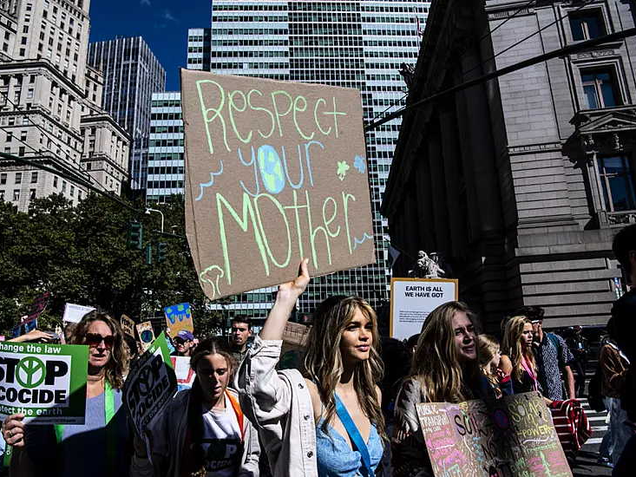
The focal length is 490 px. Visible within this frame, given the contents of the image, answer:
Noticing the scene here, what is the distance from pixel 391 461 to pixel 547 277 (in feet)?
69.8

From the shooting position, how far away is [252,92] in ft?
9.99

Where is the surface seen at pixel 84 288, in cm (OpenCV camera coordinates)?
(-1496, 320, 3106)

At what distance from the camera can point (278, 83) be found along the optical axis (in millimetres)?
3163

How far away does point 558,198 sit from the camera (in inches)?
895

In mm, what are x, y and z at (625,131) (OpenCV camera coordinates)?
(14023, -4900, 22906)

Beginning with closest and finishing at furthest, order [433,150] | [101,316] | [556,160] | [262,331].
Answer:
[262,331], [101,316], [556,160], [433,150]

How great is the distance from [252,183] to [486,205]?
2399 centimetres

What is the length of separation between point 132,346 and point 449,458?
410cm

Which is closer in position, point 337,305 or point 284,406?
point 284,406

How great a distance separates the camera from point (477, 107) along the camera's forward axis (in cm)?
2657

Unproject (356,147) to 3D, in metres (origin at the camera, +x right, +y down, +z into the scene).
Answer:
(0.27, -0.65, 3.49)

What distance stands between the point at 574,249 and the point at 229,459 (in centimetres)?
2190

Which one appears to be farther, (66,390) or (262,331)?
(66,390)

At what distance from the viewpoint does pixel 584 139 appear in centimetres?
2312

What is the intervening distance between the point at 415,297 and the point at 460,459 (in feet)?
24.4

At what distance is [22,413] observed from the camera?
2916 millimetres

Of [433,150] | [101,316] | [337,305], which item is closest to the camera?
[337,305]

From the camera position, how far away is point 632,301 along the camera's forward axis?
2420mm

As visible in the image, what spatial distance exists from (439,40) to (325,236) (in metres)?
33.6

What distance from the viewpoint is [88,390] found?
3.31 meters

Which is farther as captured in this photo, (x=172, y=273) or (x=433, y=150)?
(x=433, y=150)

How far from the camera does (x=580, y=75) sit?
2399cm
